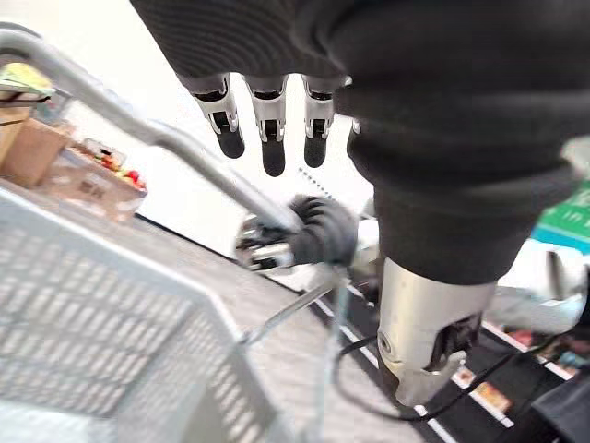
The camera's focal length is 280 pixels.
Question: The spot at pixel column 359, row 99 is how far from the spot at pixel column 435, row 195?
(A) 6.6 cm
(B) 3.7 cm
(C) 11.8 cm
(D) 2.0 cm
Answer: (B) 3.7 cm

Question: Is the spot at pixel column 473, row 58 less than 14 cm out from the lens?
(A) No
(B) Yes
Answer: (B) Yes

Question: Is the spot at pixel column 475, row 252 out past 5 cm from the camera?
(A) No
(B) Yes
Answer: (B) Yes

